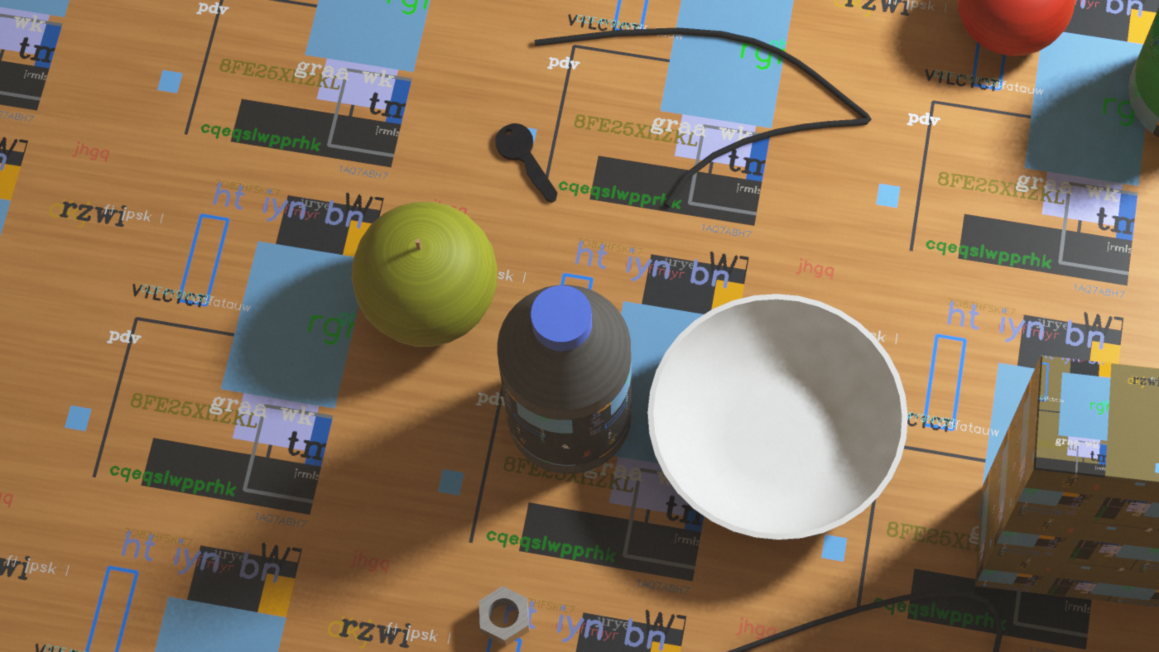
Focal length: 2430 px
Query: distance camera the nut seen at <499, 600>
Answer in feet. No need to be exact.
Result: 4 feet
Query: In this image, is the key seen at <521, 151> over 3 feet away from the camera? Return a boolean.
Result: True
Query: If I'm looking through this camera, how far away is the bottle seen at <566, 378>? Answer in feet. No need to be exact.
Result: 4 feet
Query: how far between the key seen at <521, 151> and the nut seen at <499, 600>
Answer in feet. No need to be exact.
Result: 1 foot
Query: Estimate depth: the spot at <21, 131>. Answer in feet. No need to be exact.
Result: 5 feet
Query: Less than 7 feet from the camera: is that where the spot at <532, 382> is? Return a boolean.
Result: True
